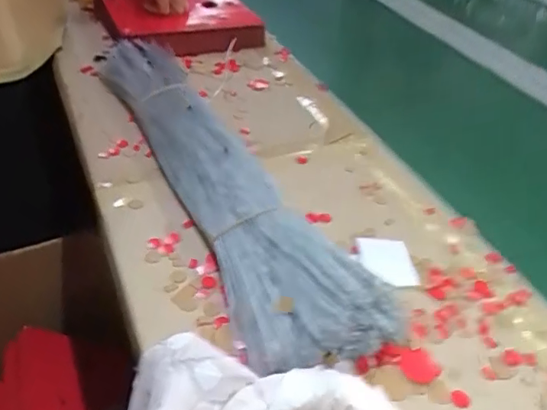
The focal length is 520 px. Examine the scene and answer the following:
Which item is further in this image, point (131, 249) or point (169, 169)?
point (169, 169)

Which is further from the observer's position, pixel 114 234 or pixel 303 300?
pixel 114 234

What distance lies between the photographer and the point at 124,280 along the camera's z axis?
447 mm

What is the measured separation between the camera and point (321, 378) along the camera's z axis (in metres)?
0.316

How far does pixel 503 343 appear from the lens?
0.419 meters

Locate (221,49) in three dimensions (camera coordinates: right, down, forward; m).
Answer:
(-0.084, -0.248, 0.833)

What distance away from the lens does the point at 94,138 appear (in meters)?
0.618

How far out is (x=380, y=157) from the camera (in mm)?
635

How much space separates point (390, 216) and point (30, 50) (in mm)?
566

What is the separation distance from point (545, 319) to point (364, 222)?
0.179 m

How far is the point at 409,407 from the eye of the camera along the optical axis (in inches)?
14.57

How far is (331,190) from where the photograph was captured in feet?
2.041

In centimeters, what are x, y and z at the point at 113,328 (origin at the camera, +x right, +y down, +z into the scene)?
(-26.4, 20.4, 86.1)

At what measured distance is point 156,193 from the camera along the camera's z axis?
0.539 m

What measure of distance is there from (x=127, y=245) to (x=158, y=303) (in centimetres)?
7.8

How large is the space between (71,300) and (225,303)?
54.7cm

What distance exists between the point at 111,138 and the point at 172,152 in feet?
0.302

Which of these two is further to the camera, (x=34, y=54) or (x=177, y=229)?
(x=34, y=54)

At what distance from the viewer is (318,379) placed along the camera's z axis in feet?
1.035

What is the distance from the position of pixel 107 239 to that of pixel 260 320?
171 millimetres

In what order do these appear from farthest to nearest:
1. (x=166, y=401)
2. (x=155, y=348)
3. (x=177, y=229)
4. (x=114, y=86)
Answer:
(x=114, y=86), (x=177, y=229), (x=155, y=348), (x=166, y=401)

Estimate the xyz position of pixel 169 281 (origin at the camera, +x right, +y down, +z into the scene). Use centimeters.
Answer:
(-8.8, 6.5, 44.4)

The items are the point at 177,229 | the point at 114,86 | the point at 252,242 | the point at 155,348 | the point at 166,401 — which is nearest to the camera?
the point at 166,401
